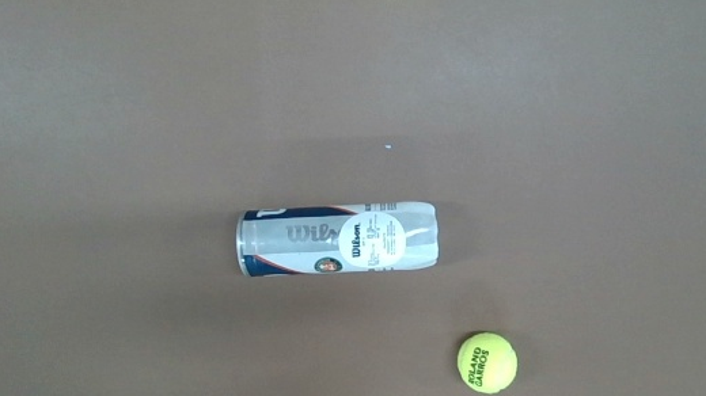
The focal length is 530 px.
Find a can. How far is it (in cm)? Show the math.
Position in the image: (383, 236)
Endpoints: (236, 243), (437, 234)
Span in the image = √((437 - 236)² + (243 - 234)²) = 201 px
Physical span ≈ 20.9 cm
Distance = focal length · physical span / span in the image = 530 · 20.9 / 201 = 55.1 cm
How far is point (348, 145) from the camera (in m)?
0.596
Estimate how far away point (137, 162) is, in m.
0.602
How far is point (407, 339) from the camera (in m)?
0.643
